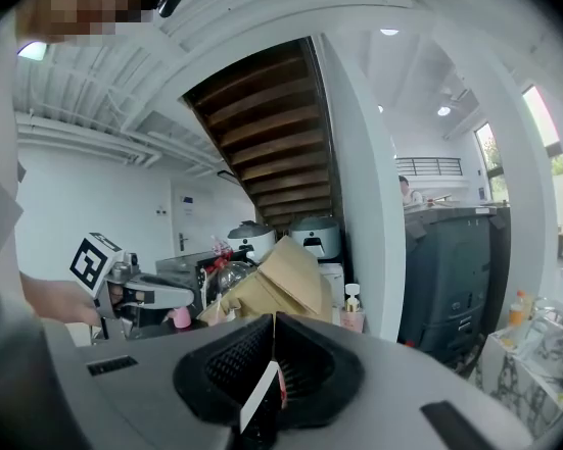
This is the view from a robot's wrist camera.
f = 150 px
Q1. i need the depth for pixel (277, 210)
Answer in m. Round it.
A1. 2.62 meters

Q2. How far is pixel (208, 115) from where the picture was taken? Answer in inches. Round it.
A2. 58 inches

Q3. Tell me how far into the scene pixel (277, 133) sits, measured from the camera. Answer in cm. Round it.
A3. 159 centimeters

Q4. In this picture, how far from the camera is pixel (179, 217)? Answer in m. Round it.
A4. 2.38 meters

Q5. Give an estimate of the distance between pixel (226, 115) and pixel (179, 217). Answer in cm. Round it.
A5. 186 centimeters

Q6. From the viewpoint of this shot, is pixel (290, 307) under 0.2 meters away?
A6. no

